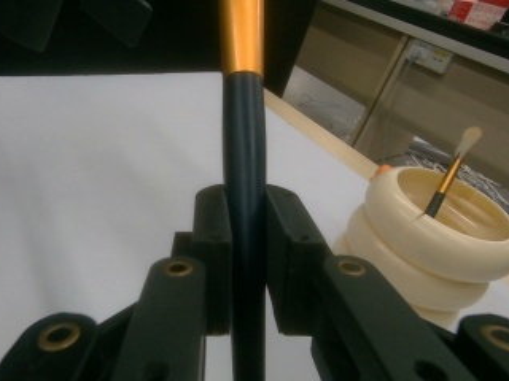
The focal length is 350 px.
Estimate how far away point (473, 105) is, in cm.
128.6
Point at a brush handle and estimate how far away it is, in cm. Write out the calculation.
Position in the image: (245, 173)
Opposite edges: (224, 190), (264, 190)
Apparent size = 264 - 224 = 40 px
Actual size: about 1.0 cm
Depth = focal length * actual size / apparent size = 350 * 1.0 / 40 = 8.8 cm
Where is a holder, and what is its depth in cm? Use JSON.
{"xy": [439, 238], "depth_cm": 20.8}
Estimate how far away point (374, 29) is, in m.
1.545
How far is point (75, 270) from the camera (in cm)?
25.1
